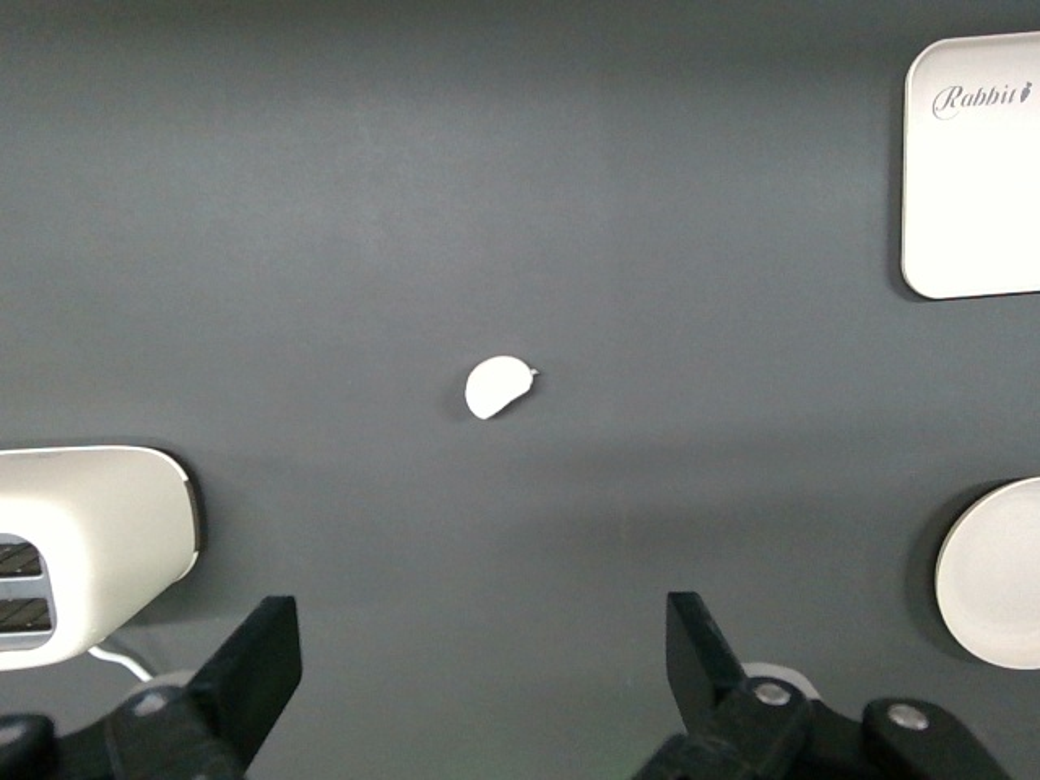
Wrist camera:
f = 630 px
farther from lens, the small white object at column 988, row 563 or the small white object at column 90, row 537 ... the small white object at column 988, row 563
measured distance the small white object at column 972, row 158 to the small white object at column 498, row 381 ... 471 millimeters
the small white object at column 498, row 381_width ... 43 millimeters
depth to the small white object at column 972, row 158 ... 560 millimeters
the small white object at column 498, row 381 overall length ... 64 millimeters
